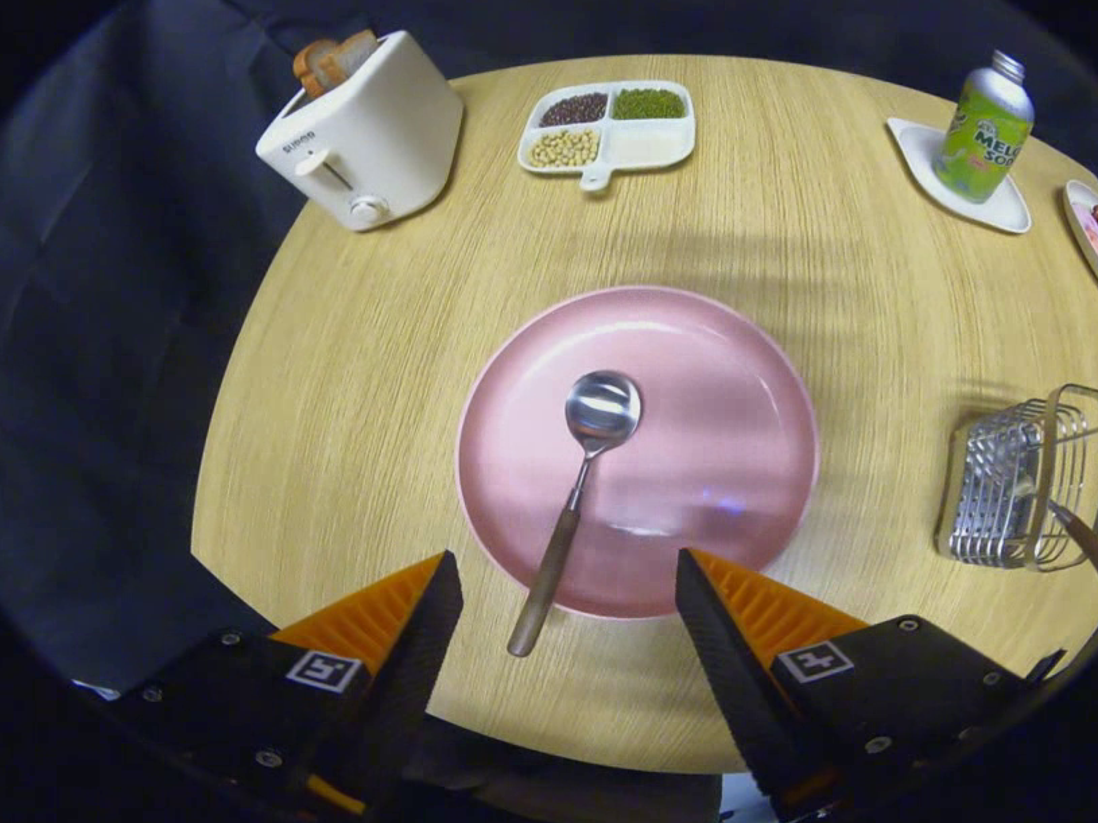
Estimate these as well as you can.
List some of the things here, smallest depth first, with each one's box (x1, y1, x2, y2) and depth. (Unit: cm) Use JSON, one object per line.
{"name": "pink plate", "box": [457, 286, 818, 618], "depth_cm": 23.3}
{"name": "metal spoon", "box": [508, 370, 641, 657], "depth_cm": 25.8}
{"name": "white toaster", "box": [256, 31, 463, 232], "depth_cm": 28.5}
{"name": "white divided plate", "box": [519, 81, 695, 193], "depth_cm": 31.5}

